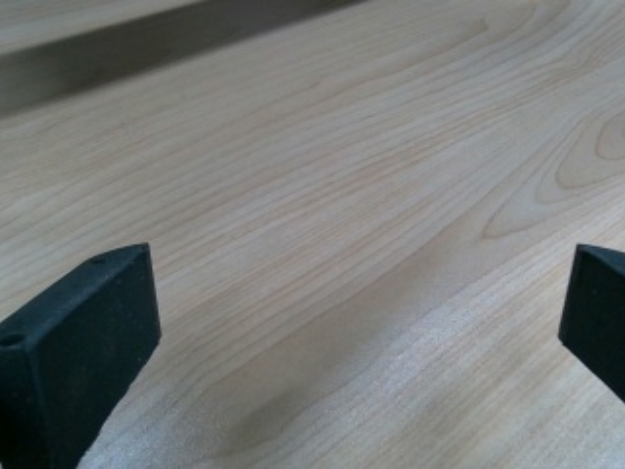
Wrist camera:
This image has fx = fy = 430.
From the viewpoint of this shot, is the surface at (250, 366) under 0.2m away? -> Yes
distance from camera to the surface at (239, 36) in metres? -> Close to 0.191m.
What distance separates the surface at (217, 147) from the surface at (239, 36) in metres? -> ~0.080m
